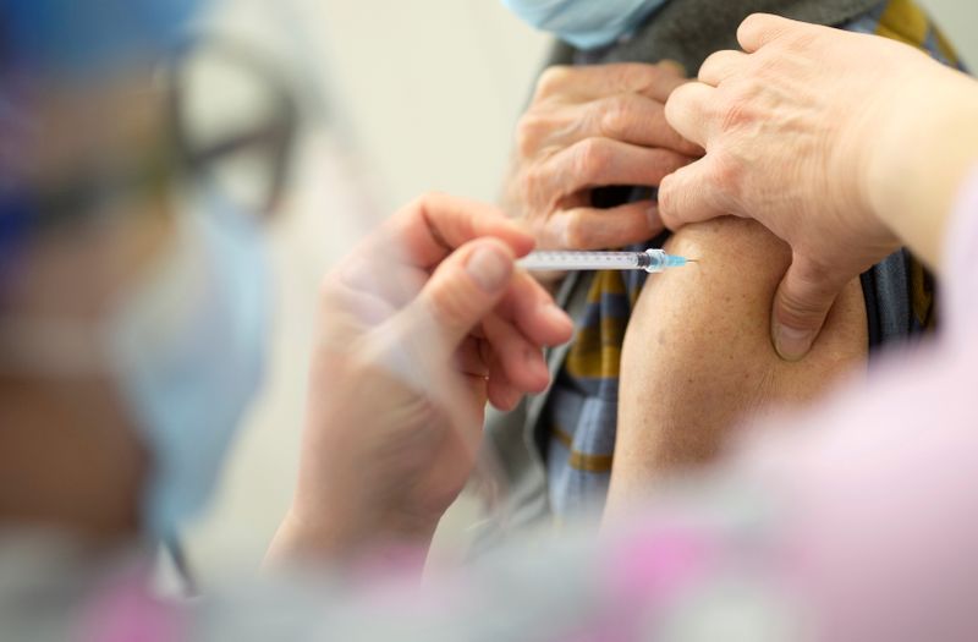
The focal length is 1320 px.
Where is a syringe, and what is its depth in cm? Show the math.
Position in the image: (603, 261)
Edges: (518, 262), (693, 261)
Span in pixels = √((693 − 518)² + (262 − 261)²) = 175 px
Physical span ≈ 8.4 cm
Depth = focal length × physical span / span in pixels = 1320 × 8.4 / 175 = 63.4 cm
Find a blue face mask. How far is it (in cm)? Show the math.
Position in the image: (192, 357)
Edges: (163, 536), (219, 210)
Span in pixels = √((219 − 163)² + (536 − 210)²) = 331 px
Physical span ≈ 10.9 cm
Depth = focal length × physical span / span in pixels = 1320 × 10.9 / 331 = 43.5 cm
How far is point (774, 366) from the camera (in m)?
0.635
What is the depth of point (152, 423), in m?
0.428
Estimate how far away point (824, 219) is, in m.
0.559
